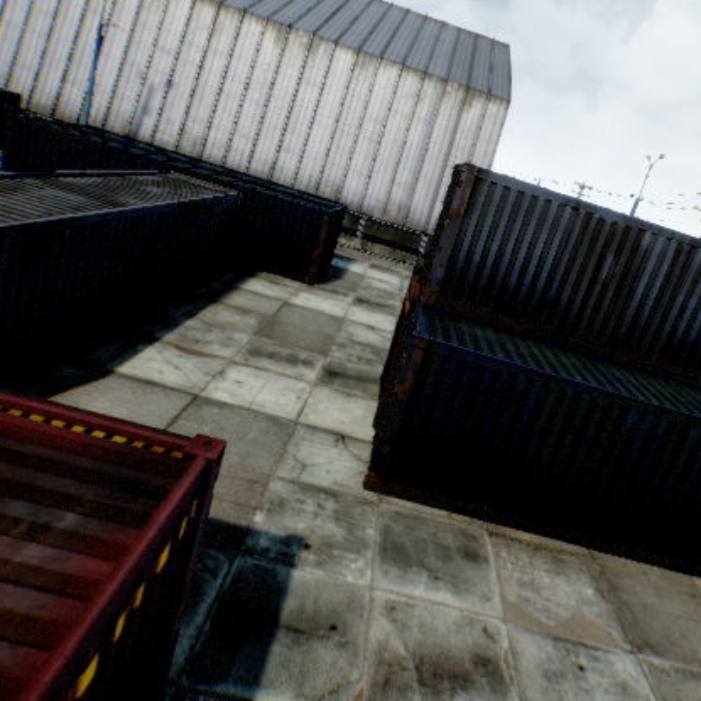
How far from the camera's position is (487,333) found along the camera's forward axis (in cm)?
1074

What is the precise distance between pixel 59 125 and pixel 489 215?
66.9ft

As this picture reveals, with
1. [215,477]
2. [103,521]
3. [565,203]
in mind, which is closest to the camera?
[103,521]

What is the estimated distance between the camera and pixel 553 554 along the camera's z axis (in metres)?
9.46

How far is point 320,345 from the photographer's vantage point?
16.0 m

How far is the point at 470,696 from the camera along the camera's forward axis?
21.8 ft

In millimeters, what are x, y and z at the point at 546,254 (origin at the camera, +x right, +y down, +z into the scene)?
(4119, -2036, 10701)

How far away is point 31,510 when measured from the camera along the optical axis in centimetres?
376

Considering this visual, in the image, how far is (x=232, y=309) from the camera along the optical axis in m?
16.9

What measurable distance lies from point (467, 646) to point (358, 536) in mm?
2246

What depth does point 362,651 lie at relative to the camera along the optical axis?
6.92 meters

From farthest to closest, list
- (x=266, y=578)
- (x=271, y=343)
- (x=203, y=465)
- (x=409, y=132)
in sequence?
(x=409, y=132) > (x=271, y=343) > (x=266, y=578) > (x=203, y=465)

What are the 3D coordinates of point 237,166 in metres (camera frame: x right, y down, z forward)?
(-6.73, -11.43, 33.44)

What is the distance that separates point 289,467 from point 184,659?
393 centimetres

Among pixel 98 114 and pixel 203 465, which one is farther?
pixel 98 114

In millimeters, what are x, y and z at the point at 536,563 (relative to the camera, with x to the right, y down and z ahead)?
(3183, 3549, 9152)

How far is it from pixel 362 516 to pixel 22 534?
6.27m

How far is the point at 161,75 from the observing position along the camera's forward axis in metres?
33.0

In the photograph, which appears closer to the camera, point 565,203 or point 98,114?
point 565,203

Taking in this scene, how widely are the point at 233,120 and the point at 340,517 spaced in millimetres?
30114

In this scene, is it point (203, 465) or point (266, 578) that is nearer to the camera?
point (203, 465)

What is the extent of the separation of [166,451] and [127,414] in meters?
6.32

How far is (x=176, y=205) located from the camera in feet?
46.3
